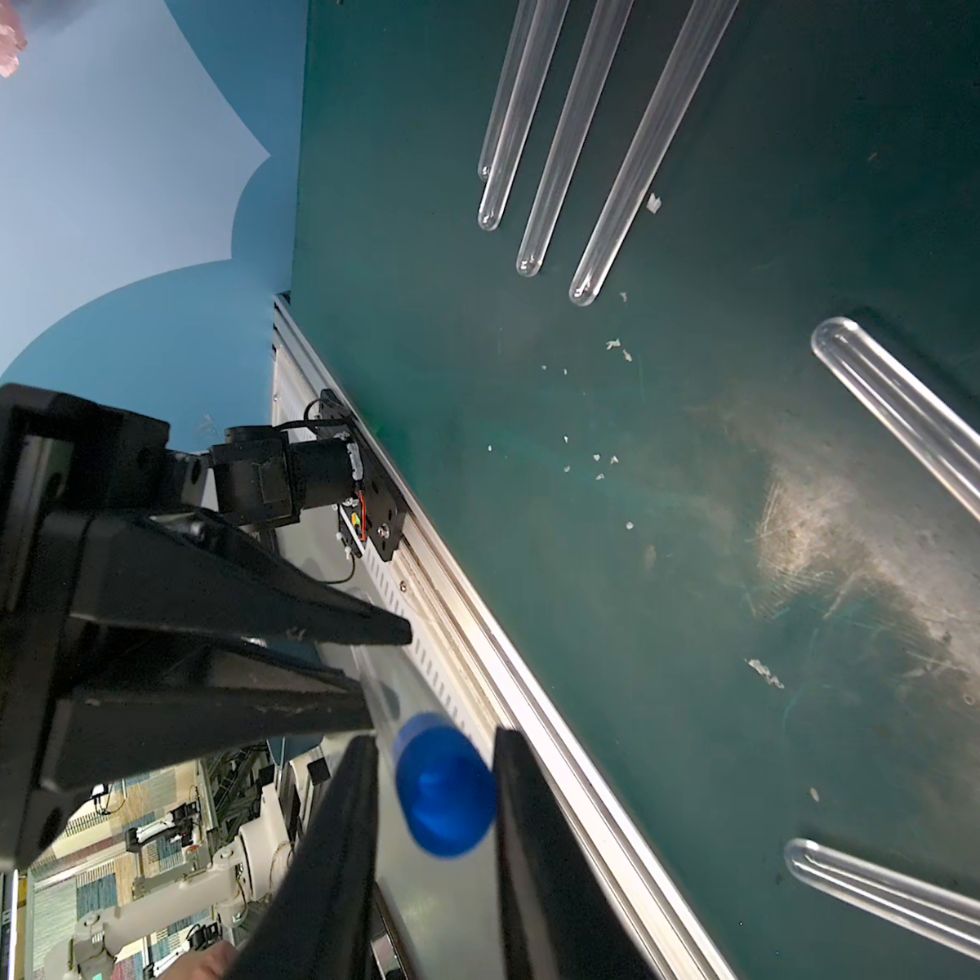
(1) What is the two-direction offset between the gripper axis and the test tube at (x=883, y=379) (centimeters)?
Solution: 14.7 cm to the right / 2.9 cm up
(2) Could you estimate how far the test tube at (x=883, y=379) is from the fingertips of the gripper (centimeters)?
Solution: 18.5 cm
